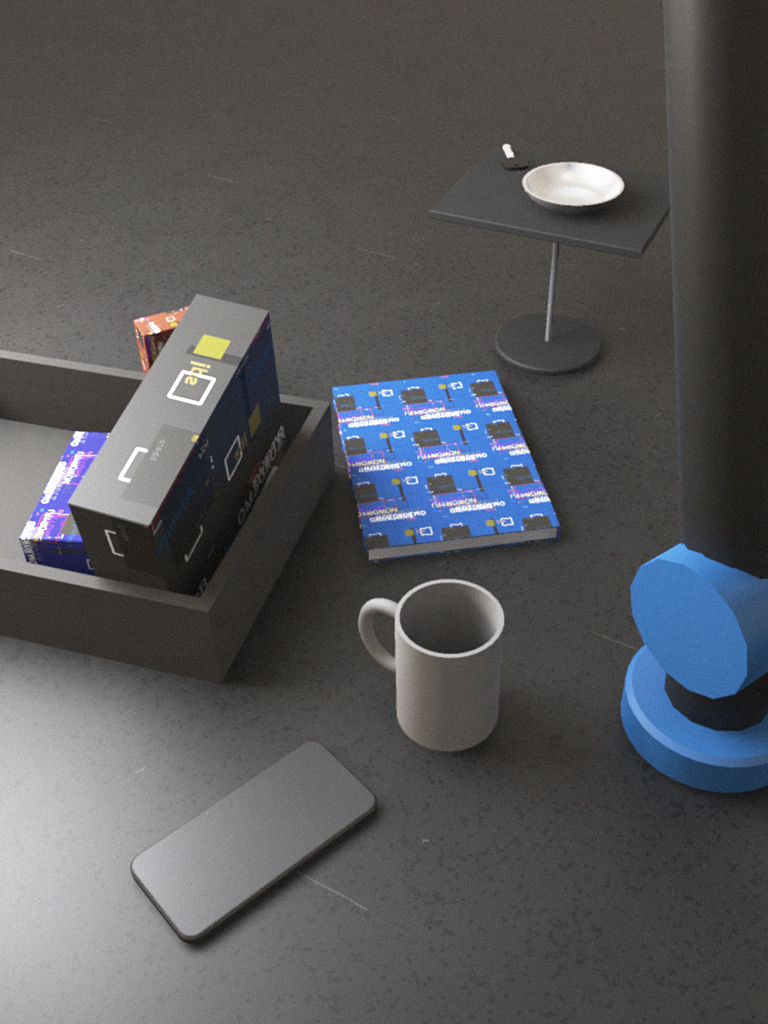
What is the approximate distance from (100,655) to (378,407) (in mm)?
362

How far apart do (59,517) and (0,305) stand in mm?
493

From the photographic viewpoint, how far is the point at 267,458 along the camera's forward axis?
3.072 ft

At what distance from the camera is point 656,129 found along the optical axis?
5.219ft

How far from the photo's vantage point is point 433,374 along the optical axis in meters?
1.134

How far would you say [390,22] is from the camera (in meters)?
1.970

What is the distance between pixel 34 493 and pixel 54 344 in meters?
0.253

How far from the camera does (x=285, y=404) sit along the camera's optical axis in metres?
0.972

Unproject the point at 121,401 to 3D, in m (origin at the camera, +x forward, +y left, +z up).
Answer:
(1.026, 0.236, 0.099)

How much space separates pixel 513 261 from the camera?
51.51 inches

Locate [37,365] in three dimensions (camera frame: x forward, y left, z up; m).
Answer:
(1.028, 0.313, 0.132)

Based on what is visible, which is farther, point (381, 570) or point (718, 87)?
point (381, 570)

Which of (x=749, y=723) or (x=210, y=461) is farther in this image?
(x=210, y=461)

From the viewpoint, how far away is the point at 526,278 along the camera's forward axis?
4.191 feet

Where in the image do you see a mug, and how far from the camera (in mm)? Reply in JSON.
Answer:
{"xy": [437, 682], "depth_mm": 736}

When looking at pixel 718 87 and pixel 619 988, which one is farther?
pixel 619 988

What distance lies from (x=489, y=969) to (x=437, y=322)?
28.36 inches

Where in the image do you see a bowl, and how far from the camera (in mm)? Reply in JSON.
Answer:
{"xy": [572, 187], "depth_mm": 1063}

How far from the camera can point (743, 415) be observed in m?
0.615
